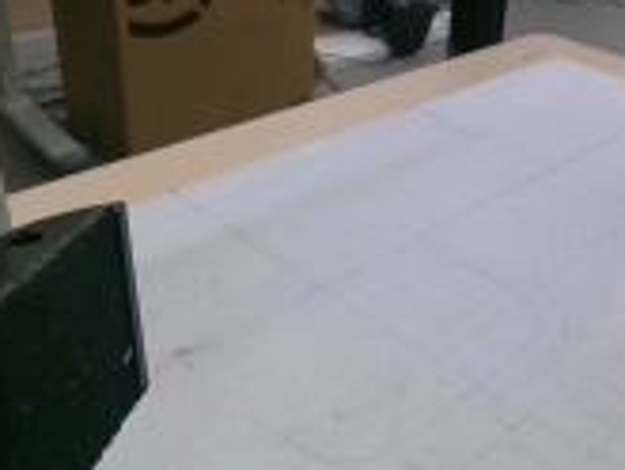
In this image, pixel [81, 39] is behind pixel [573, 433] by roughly 149.9 centimeters.
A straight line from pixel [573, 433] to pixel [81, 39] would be 168.5 centimeters long.
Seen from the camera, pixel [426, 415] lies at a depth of 34.4 centimeters.
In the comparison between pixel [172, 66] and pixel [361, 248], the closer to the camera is pixel [361, 248].
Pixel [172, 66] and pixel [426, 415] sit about 158.9 centimeters from each other.
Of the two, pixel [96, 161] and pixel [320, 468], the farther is pixel [96, 161].
